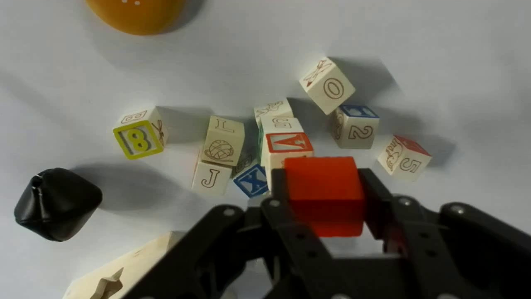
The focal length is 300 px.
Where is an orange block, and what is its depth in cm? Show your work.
Position in the image: (325, 197)
Edges: (324, 157), (325, 237)
Size in the image = sqrt((325 - 324)^2 + (237 - 157)^2) = 80 px
Physical size: about 4.3 cm
Distance from the camera = focal length * physical size / size in the image = 300 * 4.3 / 80 = 16.1 cm
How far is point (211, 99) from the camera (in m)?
0.269
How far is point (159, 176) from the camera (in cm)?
30.2
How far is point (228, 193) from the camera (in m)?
0.323
